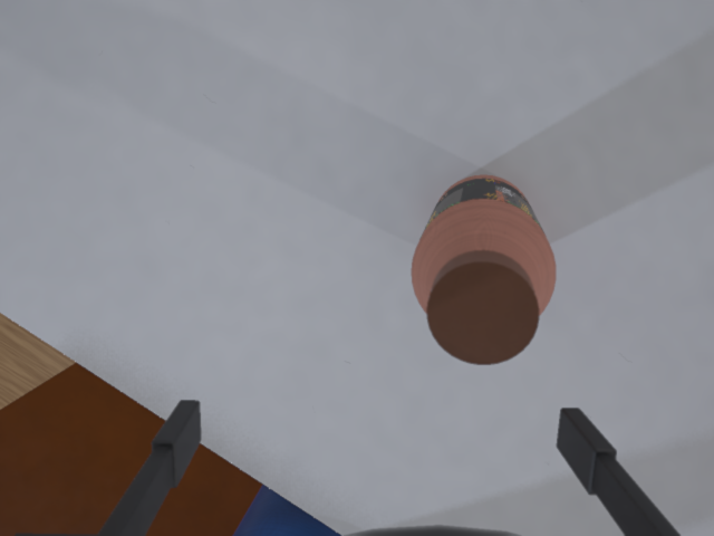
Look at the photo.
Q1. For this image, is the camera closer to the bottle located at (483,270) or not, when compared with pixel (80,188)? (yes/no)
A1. yes

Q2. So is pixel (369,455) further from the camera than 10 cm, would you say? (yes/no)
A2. yes

